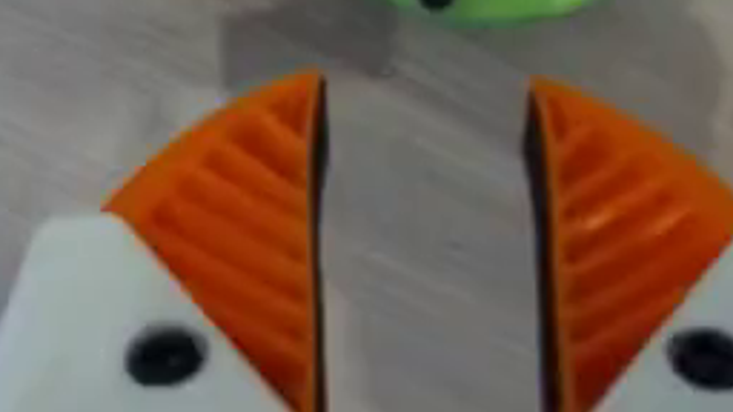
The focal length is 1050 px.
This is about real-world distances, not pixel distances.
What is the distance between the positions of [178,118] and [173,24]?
0.024 metres

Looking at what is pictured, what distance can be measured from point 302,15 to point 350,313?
83 mm

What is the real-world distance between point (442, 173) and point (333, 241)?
0.111 ft

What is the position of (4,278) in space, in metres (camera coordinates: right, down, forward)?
(-0.094, 0.018, 0.280)

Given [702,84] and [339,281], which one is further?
[339,281]

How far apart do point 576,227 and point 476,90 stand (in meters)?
0.125

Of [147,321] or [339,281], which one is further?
[339,281]

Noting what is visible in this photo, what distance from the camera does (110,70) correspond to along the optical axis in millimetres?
256

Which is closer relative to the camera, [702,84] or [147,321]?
[147,321]

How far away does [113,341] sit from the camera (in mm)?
121

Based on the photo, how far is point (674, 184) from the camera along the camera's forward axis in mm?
143

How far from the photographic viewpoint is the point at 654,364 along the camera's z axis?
115 millimetres

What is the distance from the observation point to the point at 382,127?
0.867 feet

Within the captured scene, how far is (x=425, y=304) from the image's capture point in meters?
0.285

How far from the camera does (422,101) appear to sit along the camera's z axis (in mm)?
262

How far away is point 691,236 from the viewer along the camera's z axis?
0.135m

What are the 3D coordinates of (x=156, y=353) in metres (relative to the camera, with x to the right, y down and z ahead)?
(-0.024, 0.016, 0.122)

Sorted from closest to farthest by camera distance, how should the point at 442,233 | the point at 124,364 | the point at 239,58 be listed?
the point at 124,364 → the point at 239,58 → the point at 442,233

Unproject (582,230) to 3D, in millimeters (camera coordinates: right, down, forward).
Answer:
(29, 3, 139)

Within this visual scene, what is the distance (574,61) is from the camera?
0.258 meters

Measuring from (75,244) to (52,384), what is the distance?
2.3cm

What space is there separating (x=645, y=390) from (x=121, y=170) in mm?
182

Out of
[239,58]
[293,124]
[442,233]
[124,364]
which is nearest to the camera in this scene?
[124,364]
